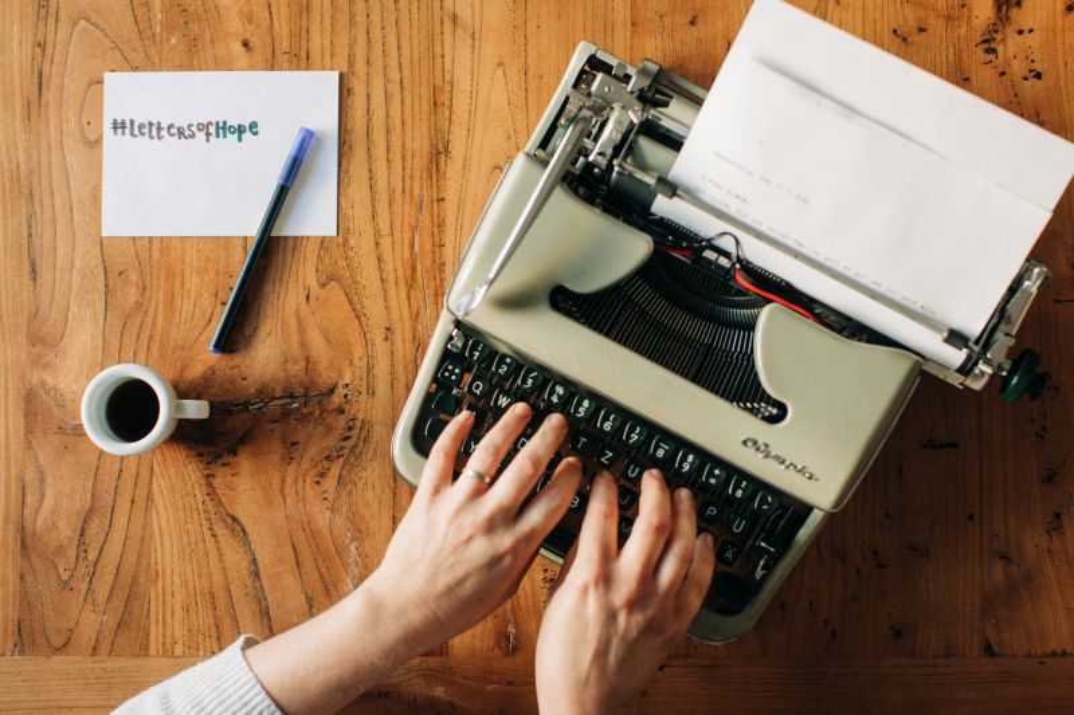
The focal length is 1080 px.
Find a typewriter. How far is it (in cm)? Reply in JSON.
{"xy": [671, 344], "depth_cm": 63.6}
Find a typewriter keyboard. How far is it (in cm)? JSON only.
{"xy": [620, 454], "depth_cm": 66.4}
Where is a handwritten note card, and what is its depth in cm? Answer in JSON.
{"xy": [216, 153], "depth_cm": 73.1}
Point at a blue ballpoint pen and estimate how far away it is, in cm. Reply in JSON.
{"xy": [263, 236], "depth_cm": 72.2}
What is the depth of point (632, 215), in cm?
62.4
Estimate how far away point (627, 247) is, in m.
0.604
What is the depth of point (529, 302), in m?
0.607
